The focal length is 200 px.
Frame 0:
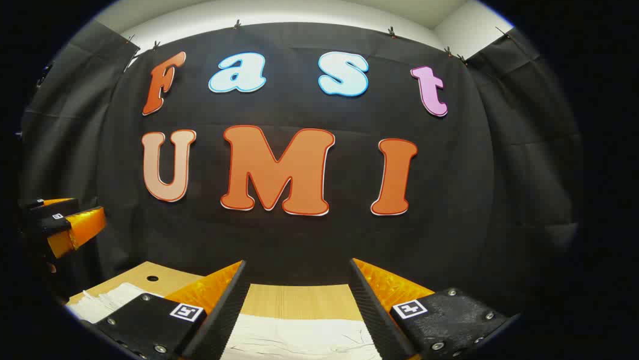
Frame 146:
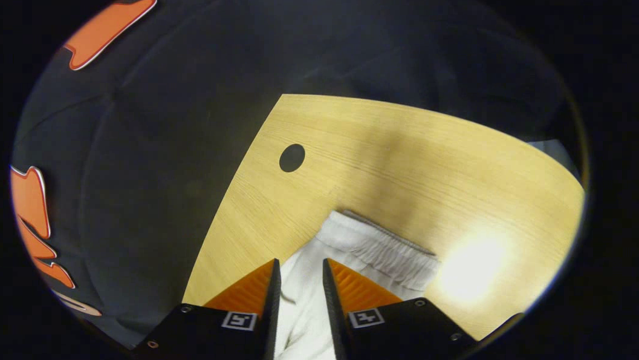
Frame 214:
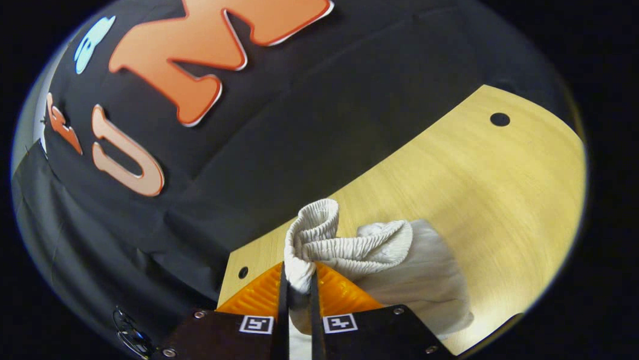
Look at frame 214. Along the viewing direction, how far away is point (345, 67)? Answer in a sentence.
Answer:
Point (345, 67) appears at a camera distance of 34.7 cm.
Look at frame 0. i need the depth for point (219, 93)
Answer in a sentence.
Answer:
The distance between the lens and point (219, 93) is 52.6 cm.
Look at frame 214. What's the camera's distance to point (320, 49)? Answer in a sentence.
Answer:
The estimated depth of point (320, 49) from the camera is 31.4 cm.
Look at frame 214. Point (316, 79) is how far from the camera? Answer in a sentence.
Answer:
Point (316, 79) has a depth from the camera of 35.5 cm.
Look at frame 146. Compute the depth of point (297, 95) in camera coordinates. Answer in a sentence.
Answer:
The camera is separated from point (297, 95) by 40.6 cm.
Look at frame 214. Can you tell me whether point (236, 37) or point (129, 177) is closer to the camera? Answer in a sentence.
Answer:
Between point (236, 37) and point (129, 177), the one that comes first in depth is point (236, 37).
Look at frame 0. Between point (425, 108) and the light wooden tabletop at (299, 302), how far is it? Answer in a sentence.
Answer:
A string stretched from the light wooden tabletop at (299, 302) to point (425, 108) would measure 94.3 cm.
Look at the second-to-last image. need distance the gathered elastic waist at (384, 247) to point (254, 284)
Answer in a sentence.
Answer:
The Euclidean distance from the gathered elastic waist at (384, 247) to point (254, 284) measures 14.7 cm.
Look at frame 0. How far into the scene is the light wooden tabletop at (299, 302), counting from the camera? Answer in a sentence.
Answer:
Measured from the camera, the light wooden tabletop at (299, 302) is 53.8 cm away.
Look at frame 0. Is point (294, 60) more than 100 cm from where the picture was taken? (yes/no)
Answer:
no
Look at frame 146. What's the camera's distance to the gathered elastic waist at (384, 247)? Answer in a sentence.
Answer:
The distance between the lens and the gathered elastic waist at (384, 247) is 19.6 cm.
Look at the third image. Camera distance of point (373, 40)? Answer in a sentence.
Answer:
Point (373, 40) lies at roughly 31.1 cm from the camera.
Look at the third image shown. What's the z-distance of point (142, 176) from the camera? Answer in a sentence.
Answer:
The range from the camera to point (142, 176) is 41.8 cm.
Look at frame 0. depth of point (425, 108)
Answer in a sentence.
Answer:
Measured from the camera, point (425, 108) is 64.6 cm away.
